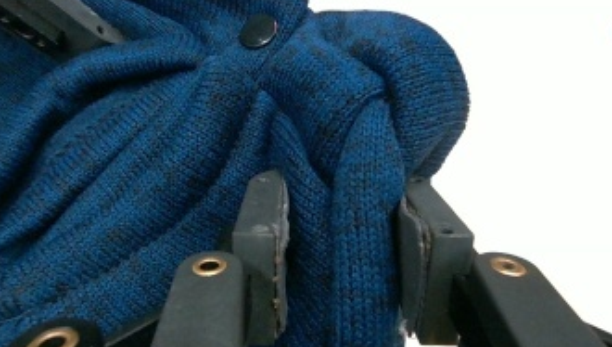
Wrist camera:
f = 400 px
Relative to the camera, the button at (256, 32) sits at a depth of 110 millimetres.
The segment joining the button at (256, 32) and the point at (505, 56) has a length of 160 millimetres.
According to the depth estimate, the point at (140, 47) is 115 millimetres from the camera.
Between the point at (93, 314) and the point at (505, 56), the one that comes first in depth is the point at (93, 314).
